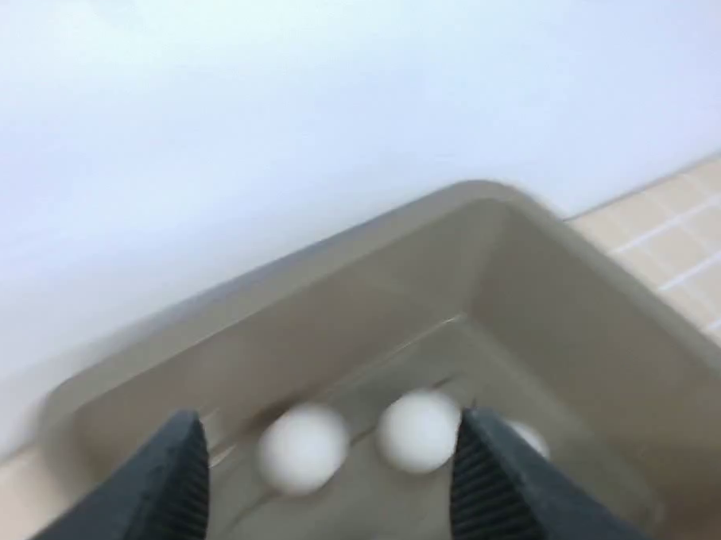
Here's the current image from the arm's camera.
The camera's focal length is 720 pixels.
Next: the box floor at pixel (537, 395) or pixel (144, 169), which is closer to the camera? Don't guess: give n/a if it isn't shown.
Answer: That would be pixel (144, 169).
